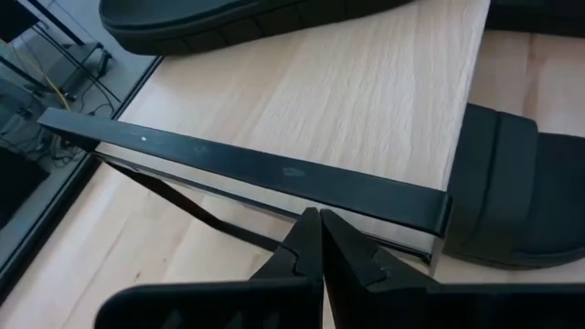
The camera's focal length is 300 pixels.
Q: The spot at pixel (314, 230) to the spot at pixel (350, 287), how far (cm)?
A: 1.9 cm
Q: What distance separates the spot at pixel (75, 267) from the camera?
[A] 34.3 cm
[B] 58.6 cm
A: A
Q: What's the straight distance from the spot at pixel (236, 233) over to the spot at pixel (502, 217)?
[A] 22.1 cm
[B] 14.7 cm
A: A
Q: What distance is the spot at pixel (502, 217) from the camera at?
[A] 19.0 cm
[B] 9.2 cm
[C] 13.2 cm
[D] 6.5 cm
A: A
